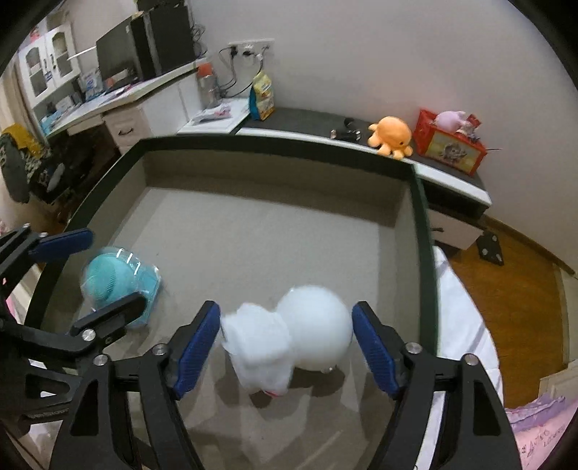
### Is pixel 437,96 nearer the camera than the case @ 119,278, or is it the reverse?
The nearer one is the case @ 119,278.

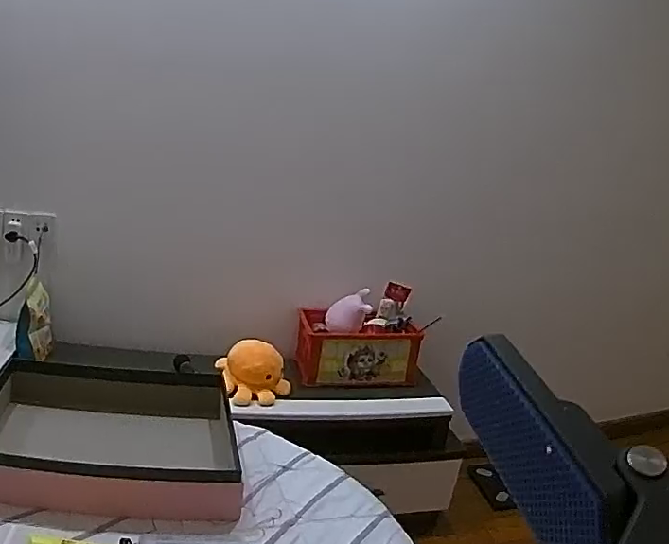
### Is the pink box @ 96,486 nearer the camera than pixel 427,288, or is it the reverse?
The nearer one is the pink box @ 96,486.

